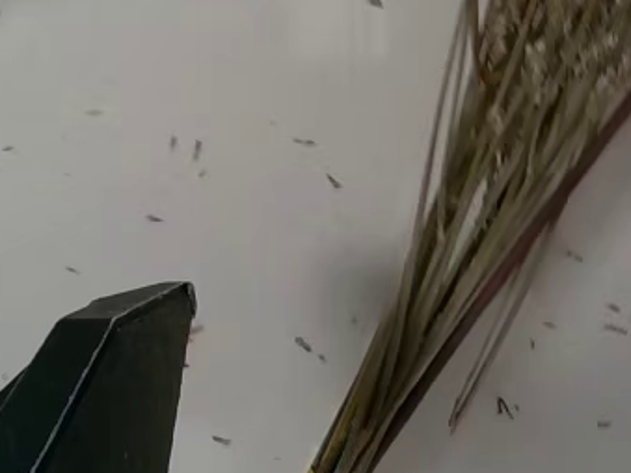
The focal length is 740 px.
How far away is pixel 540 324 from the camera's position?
0.14 metres

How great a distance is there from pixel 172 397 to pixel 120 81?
8.9 centimetres

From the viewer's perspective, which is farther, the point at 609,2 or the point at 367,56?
the point at 367,56

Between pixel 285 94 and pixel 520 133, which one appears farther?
pixel 285 94

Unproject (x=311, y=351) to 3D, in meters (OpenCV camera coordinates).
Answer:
(-0.001, 0.022, 0.144)

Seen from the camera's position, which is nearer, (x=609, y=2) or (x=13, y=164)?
(x=609, y=2)

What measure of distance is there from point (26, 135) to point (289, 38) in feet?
0.20

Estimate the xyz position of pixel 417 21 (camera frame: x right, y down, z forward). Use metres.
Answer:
(0.022, -0.046, 0.155)

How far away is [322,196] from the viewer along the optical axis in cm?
15.0

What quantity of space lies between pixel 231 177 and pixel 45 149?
42 mm

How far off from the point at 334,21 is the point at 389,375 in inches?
3.02

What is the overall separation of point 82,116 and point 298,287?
0.06 metres

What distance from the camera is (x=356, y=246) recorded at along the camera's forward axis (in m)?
0.15

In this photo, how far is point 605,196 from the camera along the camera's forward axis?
0.464ft

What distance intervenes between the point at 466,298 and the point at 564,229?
0.092 ft

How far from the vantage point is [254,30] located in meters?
0.16

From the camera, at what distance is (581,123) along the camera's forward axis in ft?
0.40

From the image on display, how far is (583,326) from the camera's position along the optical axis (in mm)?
137

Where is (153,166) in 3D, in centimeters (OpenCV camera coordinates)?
(-3.4, -1.5, 15.7)

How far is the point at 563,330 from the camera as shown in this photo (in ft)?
0.45

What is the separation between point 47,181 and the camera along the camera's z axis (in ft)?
0.52
